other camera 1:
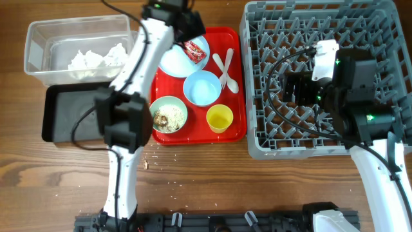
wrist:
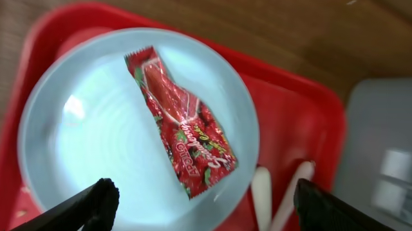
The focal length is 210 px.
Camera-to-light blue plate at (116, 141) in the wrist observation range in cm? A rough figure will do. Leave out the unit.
18
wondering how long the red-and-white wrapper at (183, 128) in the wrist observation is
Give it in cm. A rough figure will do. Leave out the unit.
13
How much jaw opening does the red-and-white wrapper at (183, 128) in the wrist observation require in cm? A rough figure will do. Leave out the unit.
5
